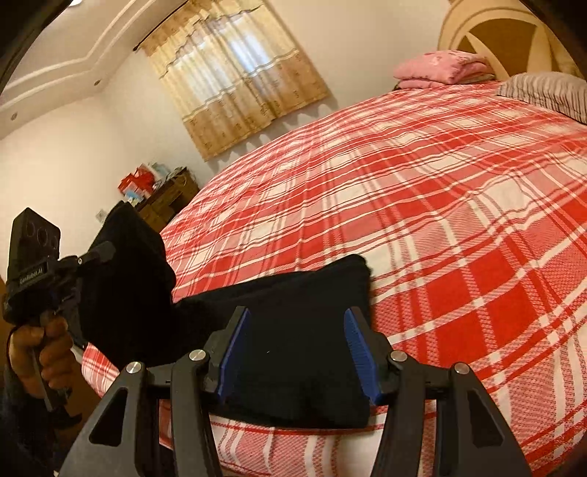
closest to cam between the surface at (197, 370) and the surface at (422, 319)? The surface at (197, 370) is closer.
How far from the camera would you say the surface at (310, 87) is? Close to 170.1 centimeters.
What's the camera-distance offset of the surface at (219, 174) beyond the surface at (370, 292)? 110.0 centimeters.
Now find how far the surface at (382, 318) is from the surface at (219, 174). roughly 135.2 centimeters
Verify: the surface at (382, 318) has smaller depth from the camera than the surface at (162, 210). Yes.
